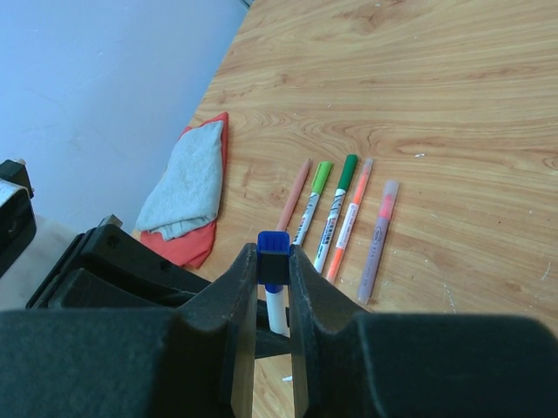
From the camera, how far is point 476,99? I need it in centimetres.

30.8 cm.

Tell me the distance between point 338,320 and point 447,29. I need it in centimetres.

40.4 cm.

If you stretched a string from point 268,221 straight to point 257,20, how long would it be? I need it in centimetres.

52.4 cm.

What distance is point 241,273 from the camera at? I need it in centimetres.

10.6 cm.

